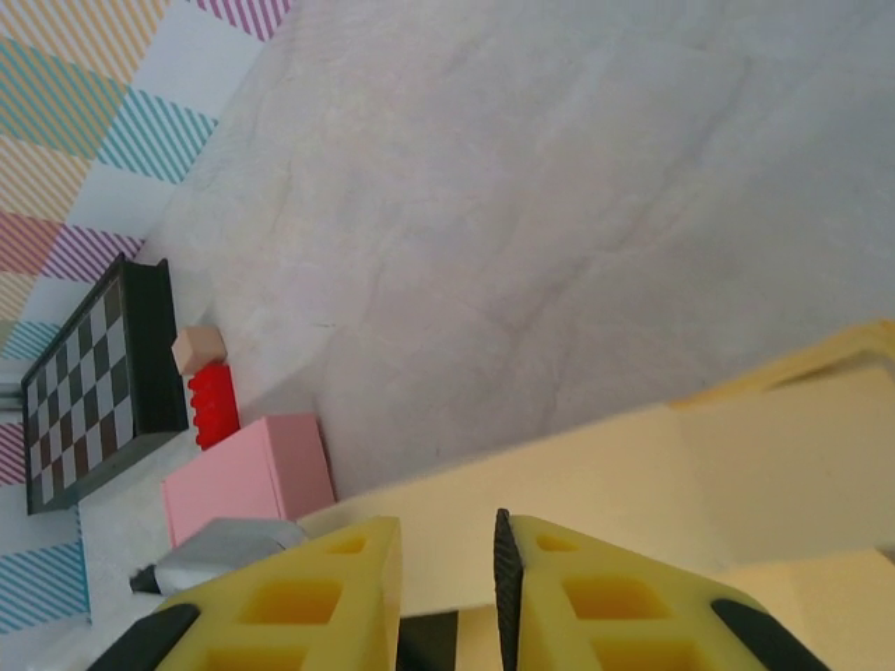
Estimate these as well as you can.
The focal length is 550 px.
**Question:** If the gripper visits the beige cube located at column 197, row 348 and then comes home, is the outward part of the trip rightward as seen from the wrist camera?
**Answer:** no

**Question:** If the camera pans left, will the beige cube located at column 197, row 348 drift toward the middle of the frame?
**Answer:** yes

